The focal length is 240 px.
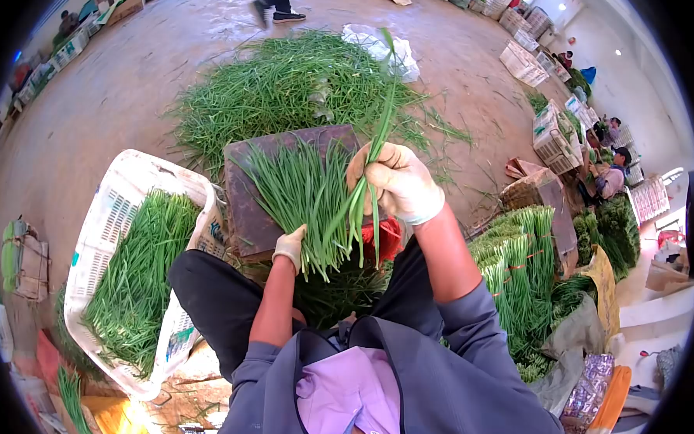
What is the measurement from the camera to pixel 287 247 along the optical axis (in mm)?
545

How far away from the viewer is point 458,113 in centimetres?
137.5

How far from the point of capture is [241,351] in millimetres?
401

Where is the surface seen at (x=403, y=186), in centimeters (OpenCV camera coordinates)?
(6.5, -3.5, 26.8)

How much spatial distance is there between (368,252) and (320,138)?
1.479 ft

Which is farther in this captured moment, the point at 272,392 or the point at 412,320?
the point at 412,320

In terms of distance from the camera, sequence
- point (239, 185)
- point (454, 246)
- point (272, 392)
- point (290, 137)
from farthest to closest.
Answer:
point (290, 137) > point (239, 185) > point (454, 246) > point (272, 392)

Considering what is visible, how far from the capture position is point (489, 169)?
127.7 centimetres

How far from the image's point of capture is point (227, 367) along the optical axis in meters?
0.39

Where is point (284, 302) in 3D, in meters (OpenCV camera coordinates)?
(-0.133, 0.180, 0.470)

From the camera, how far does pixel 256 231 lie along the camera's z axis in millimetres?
612

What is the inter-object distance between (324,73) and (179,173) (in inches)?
30.47

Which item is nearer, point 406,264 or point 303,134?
point 406,264

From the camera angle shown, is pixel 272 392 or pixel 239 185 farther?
pixel 239 185

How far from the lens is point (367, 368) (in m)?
0.33

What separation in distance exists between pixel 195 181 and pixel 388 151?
0.53 metres

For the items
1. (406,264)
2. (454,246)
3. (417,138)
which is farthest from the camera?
(417,138)

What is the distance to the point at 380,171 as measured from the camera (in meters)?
0.25

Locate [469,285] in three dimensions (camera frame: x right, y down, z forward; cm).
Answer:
(19.5, 10.6, 33.2)

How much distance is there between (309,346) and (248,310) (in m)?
0.16

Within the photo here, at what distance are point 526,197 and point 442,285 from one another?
1090 millimetres

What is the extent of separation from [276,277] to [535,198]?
1.31 meters

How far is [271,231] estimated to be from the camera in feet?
2.03
